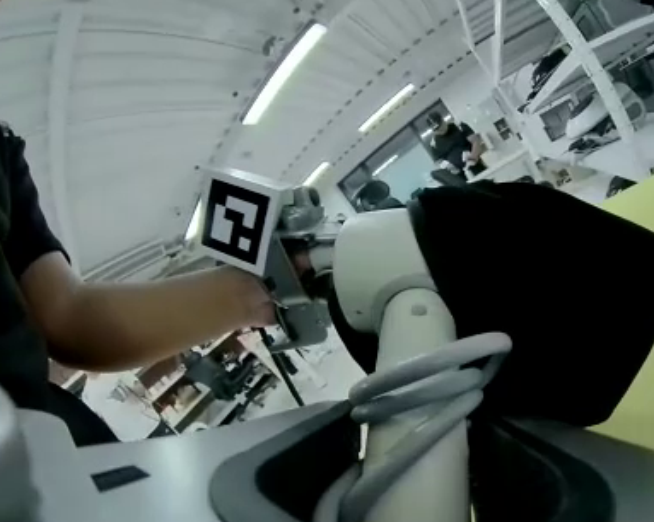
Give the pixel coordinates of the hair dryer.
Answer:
[415, 352]

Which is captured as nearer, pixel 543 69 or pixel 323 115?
pixel 543 69

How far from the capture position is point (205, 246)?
8.31 inches

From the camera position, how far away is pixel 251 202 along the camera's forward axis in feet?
0.638

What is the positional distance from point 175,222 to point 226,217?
4900 millimetres

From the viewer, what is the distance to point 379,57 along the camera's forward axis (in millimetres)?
3236

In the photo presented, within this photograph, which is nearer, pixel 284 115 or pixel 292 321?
pixel 292 321

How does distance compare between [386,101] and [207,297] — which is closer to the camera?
[207,297]

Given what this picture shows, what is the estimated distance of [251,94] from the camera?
2.777 meters

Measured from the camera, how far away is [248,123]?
2.629 m

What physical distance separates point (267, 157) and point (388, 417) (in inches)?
191.37

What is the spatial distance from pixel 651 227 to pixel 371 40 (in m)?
3.788

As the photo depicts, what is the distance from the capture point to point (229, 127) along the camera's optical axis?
3117 millimetres

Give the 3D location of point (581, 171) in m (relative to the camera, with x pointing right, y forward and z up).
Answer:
(2.439, 1.705, 0.988)

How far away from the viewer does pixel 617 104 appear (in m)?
0.370

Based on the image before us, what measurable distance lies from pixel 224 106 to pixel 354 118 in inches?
104.31

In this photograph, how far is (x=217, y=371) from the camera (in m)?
3.092

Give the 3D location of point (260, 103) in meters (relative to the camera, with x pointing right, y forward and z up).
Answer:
(-0.718, 2.439, 1.522)
